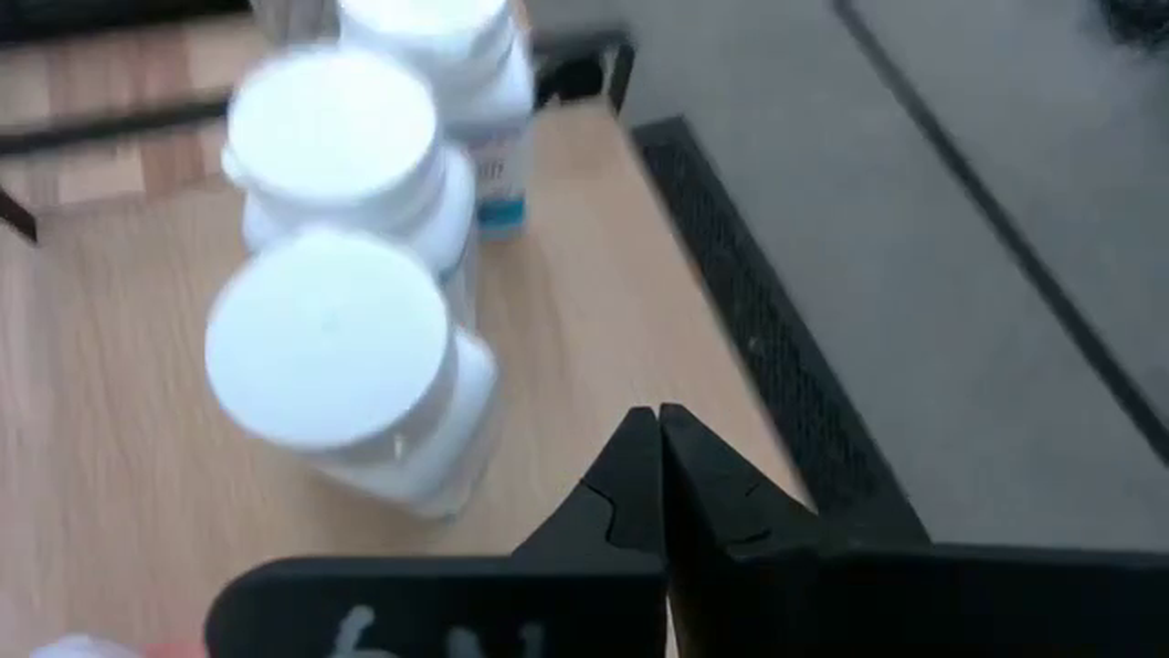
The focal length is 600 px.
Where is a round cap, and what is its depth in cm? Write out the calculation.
Location: (331, 112)
Opposite edges: (229, 124), (437, 124)
Size in pixels = 437 - 229 = 208 px
Actual size ≈ 3.9 cm
Depth = focal length * actual size / size in pixels = 600 * 3.9 / 208 = 11.2 cm
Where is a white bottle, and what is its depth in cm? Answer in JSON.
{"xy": [351, 375], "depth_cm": 9.8}
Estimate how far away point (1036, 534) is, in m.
1.129
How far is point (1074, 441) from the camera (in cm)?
123.0
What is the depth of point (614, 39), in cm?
20.3
